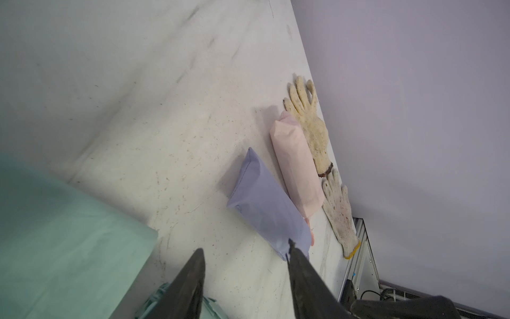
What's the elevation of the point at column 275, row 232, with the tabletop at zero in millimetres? 36 mm.
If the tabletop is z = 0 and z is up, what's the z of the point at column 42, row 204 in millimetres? 16 mm.
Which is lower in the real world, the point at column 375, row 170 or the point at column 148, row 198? The point at column 148, row 198.
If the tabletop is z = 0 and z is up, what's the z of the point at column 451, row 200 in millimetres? 215 mm.
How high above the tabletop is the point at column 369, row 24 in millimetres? 128 mm.
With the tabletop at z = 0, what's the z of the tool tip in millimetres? 121 mm.
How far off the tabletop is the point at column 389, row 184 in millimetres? 99 mm.
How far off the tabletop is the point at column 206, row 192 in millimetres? 0 mm.
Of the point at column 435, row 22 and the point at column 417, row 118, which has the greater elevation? The point at column 435, row 22.
